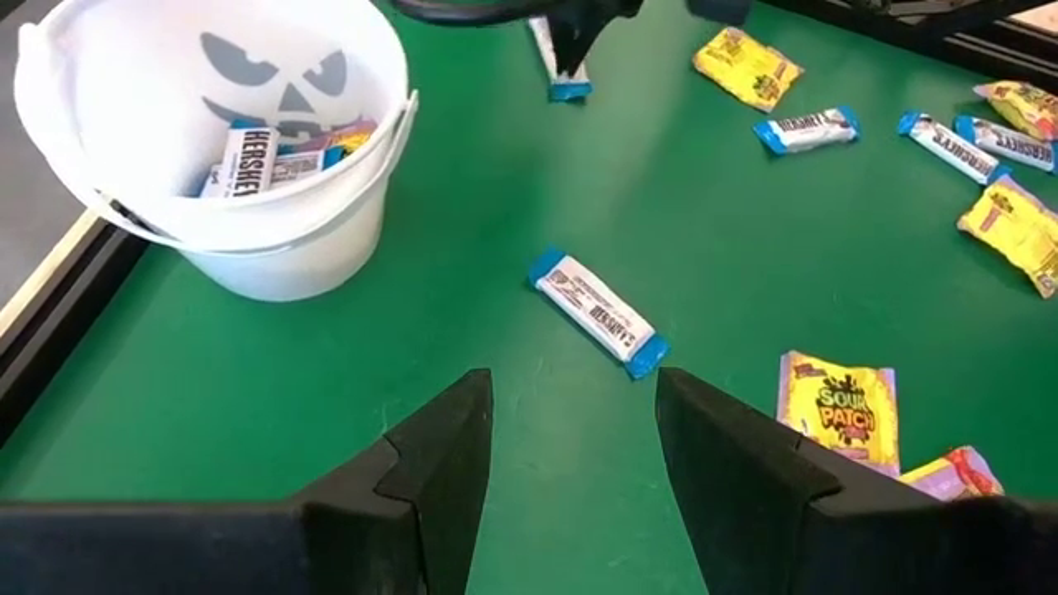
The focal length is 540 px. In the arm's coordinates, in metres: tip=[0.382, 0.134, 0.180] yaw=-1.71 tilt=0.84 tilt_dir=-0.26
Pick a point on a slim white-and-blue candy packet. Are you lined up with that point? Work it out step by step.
Slim white-and-blue candy packet: pixel (579, 291)
Going straight down, the gripper lands at: (508, 509)
Offset right in the image ≈ 0.040 m
Offset up in the image ≈ 0.124 m
Image right, in the arm's axes = (cos(yaw), sin(yaw)) = (cos(-1.71), sin(-1.71)) = (-0.139, -0.990)
Image up, in the arm's axes = (-sin(yaw), cos(yaw)) = (0.990, -0.139)
Move = offset right · image right + offset up · image up = 0.040 · (-0.139, -0.990) + 0.124 · (0.990, -0.139) = (0.117, -0.057) m
Goal = tip + move = (0.382, 0.134) + (0.117, -0.057) = (0.499, 0.077) m
Distance to move = √(0.117² + (-0.057)²) = 0.130 m
Lined up (within 0.02 m)? 0.130 ≥ 0.02, so no
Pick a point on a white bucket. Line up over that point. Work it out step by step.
White bucket: pixel (138, 66)
Going straight down, the gripper lands at: (508, 509)
Offset right in the image ≈ -0.190 m
Offset up in the image ≈ 0.186 m
Image right, in the arm's axes = (cos(yaw), sin(yaw)) = (cos(-1.71), sin(-1.71)) = (-0.139, -0.990)
Image up, in the arm's axes = (-sin(yaw), cos(yaw)) = (0.990, -0.139)
Move = offset right · image right + offset up · image up = -0.190 · (-0.139, -0.990) + 0.186 · (0.990, -0.139) = (0.211, 0.162) m
Goal = tip + move = (0.382, 0.134) + (0.211, 0.162) = (0.593, 0.296) m
Distance to move = √(0.211² + 0.162²) = 0.266 m
Lined up before moving (within 0.02 m)? 0.266 ≥ 0.02, so no
